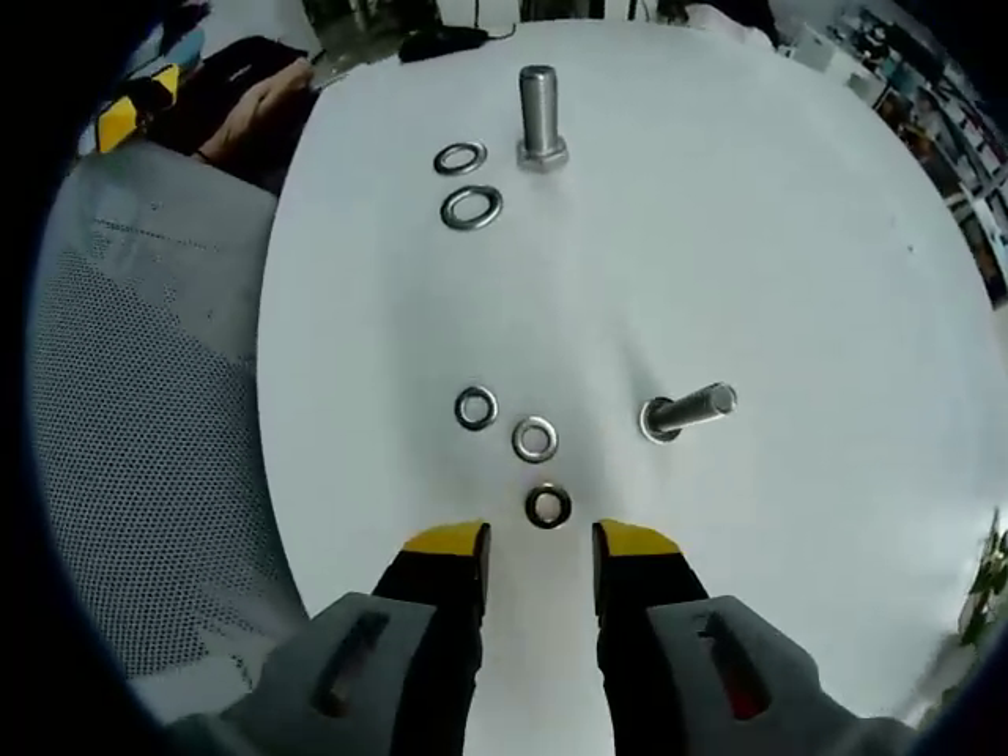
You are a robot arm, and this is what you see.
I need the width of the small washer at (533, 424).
1.9 cm
